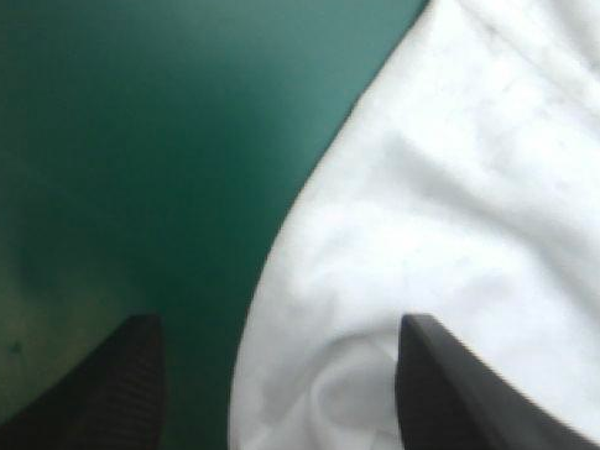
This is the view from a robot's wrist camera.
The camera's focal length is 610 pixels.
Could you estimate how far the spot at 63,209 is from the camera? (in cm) It's 13.4 centimetres away.
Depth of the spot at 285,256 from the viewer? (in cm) Roughly 13.9 centimetres.
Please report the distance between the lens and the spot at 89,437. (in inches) 3.1 inches.
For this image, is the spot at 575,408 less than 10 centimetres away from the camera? No
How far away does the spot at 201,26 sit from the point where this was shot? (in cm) It's about 12.9 centimetres away.
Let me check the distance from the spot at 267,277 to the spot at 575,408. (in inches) Straight line: 3.2 inches.
